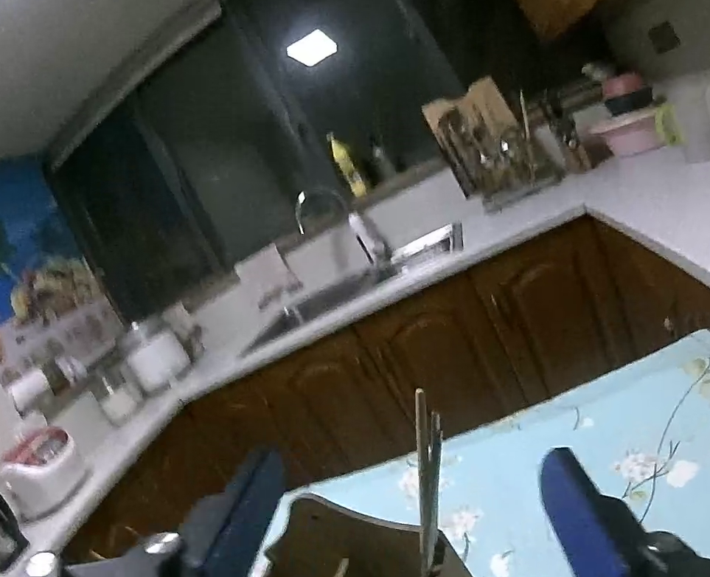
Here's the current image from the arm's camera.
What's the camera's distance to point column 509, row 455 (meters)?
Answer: 0.44
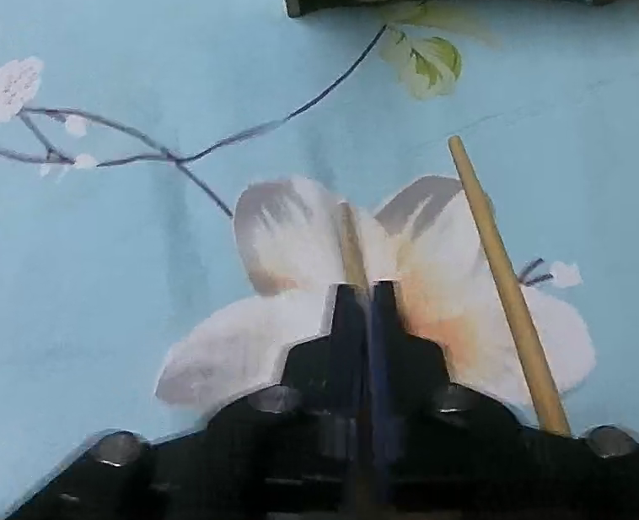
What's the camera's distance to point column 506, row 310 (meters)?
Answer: 0.13
